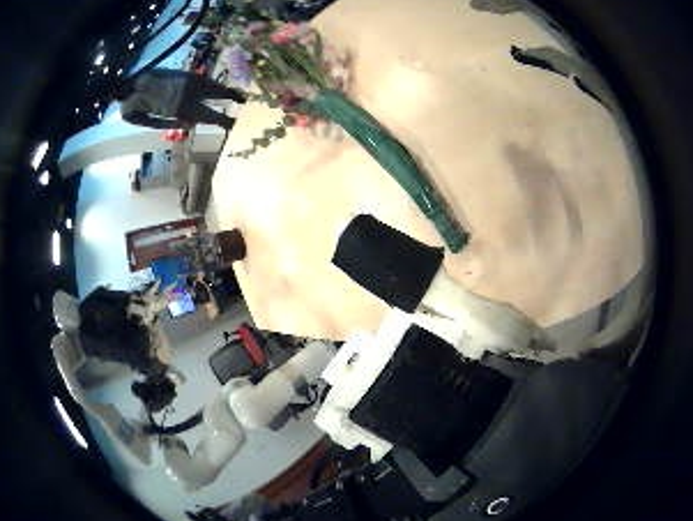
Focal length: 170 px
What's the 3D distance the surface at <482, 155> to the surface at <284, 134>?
0.287 metres

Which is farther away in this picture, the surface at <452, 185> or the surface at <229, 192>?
the surface at <229, 192>

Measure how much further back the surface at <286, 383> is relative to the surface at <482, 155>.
0.218 metres

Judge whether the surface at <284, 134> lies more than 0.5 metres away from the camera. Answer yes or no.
no

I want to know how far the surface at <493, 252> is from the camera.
0.179 metres

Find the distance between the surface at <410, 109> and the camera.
0.178 metres

